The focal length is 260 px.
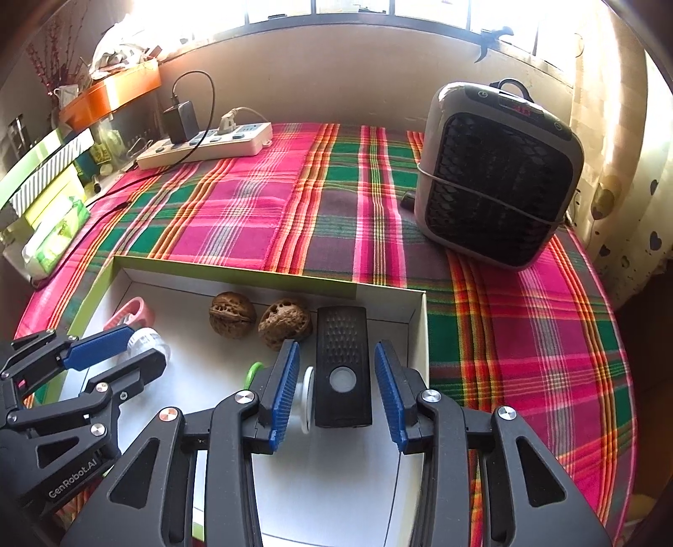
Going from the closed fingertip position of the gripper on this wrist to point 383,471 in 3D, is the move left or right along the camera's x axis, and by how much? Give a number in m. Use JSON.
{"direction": "right", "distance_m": 0.024}

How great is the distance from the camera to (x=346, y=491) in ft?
0.325

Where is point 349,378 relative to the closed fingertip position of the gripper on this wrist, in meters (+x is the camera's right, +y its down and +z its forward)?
(0.006, 0.009, -0.013)

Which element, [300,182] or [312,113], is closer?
[300,182]

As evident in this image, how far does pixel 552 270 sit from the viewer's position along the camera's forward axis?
0.187 m

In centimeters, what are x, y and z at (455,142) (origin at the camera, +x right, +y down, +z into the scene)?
(7.5, -8.7, 13.1)

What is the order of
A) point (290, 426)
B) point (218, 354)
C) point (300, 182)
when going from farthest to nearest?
point (300, 182)
point (218, 354)
point (290, 426)

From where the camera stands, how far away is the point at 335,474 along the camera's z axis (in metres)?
0.105

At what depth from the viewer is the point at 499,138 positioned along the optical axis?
0.371 ft

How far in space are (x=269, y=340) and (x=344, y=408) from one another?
2.09 inches

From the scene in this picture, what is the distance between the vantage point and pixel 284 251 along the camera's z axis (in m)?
0.198

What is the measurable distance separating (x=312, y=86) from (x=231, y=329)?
0.460 meters

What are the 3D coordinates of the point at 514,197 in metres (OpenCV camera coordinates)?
(0.116, -0.055, 0.132)

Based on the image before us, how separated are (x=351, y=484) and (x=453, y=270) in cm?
16.1

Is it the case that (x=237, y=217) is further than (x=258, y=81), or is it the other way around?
(x=258, y=81)

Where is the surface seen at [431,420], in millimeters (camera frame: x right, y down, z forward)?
(31, 44, 71)

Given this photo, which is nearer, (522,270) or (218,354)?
(218,354)

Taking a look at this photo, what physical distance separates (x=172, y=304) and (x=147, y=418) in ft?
0.285

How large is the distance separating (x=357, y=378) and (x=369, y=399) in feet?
0.037

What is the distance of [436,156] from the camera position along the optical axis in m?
0.146

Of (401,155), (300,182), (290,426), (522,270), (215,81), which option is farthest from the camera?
(215,81)

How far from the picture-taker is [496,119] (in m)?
0.106

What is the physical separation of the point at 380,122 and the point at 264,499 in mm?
535

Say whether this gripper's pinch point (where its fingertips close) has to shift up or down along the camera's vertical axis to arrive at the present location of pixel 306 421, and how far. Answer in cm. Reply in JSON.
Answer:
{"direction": "down", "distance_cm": 2.9}

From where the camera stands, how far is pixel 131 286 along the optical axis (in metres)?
0.177

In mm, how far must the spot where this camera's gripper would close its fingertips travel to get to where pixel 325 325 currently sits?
16

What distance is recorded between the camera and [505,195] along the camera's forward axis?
0.442ft
